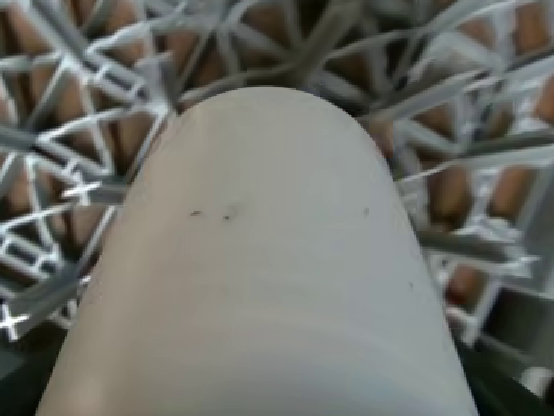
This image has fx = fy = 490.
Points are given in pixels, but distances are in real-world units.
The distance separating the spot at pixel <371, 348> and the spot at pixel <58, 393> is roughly 4.2 cm.
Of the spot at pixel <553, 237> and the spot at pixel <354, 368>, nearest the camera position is the spot at pixel <354, 368>.
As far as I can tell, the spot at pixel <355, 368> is 6.2 cm from the camera.
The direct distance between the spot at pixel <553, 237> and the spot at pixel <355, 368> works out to 23.6 cm.
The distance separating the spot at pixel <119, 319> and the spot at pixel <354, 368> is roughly 3.2 cm.
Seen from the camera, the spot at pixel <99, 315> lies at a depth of 7.2 cm.
